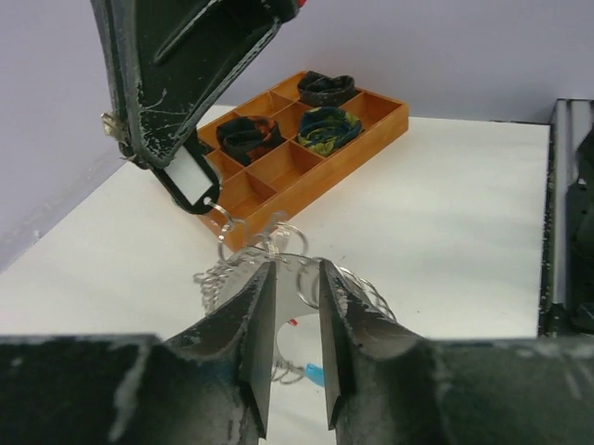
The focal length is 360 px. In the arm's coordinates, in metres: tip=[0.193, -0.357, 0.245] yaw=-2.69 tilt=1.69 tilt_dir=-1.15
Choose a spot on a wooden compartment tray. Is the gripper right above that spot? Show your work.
Wooden compartment tray: at (295, 185)
Spot straight below the gripper: (359, 437)
Offset right in the picture ≈ -0.043 m
Offset up in the picture ≈ 0.287 m
Picture right, in the arm's axes = (cos(yaw), sin(yaw)) = (cos(-2.69), sin(-2.69)) = (-0.900, -0.436)
Picture up, in the arm's axes = (-sin(yaw), cos(yaw)) = (0.436, -0.900)
Move = offset right × picture right + offset up × picture up = -0.043 × (-0.900, -0.436) + 0.287 × (0.436, -0.900) = (0.164, -0.240) m
New position = tip + move = (0.193, -0.357) + (0.164, -0.240) = (0.357, -0.597) m
Length of the move = √(0.164² + (-0.240)²) = 0.291 m
Lined up (within 0.02 m)? 0.291 ≥ 0.02, so no
